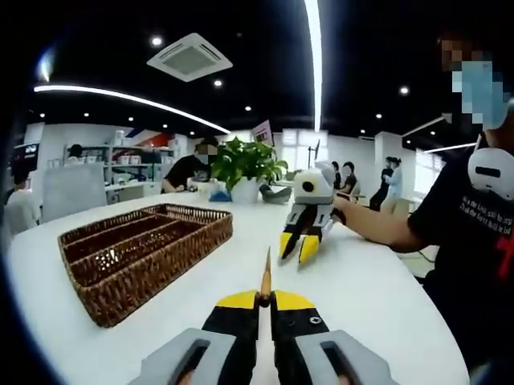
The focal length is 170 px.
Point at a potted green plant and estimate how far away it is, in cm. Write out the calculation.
Location: (243, 164)
Edges: (226, 185), (266, 145)
Size in pixels = sqrt((266 - 226)^2 + (185 - 145)^2) = 57 px
True size: about 25.4 cm
Depth = focal length * true size / size in pixels = 170 * 25.4 / 57 = 75.8 cm
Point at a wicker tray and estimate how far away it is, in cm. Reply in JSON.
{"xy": [136, 253], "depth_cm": 21.0}
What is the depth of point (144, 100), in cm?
240.5
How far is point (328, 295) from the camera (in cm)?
18.8
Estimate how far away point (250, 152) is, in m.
0.697
